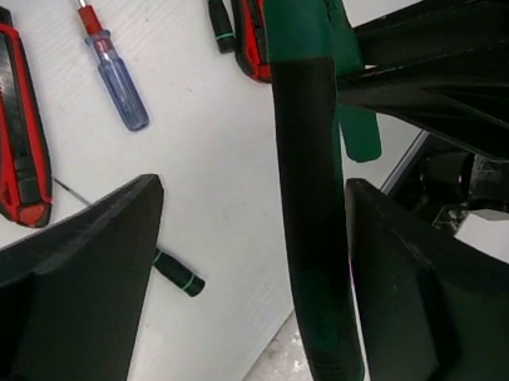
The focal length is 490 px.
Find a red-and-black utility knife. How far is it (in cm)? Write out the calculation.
Location: (20, 174)
Endpoints: (0, 6), (26, 225)
Size in pixels = √((26 - 0)² + (225 - 6)²) = 221 px
Physical size ≈ 15.4 cm
Distance = focal length · physical size / size in pixels = 490 · 15.4 / 221 = 34.1 cm
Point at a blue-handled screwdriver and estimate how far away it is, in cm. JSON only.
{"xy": [113, 68], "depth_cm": 37.5}
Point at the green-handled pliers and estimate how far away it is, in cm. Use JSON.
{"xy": [305, 14], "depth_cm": 12.0}
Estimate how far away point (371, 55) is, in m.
0.191
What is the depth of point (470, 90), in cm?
17.5
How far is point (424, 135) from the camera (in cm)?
56.8
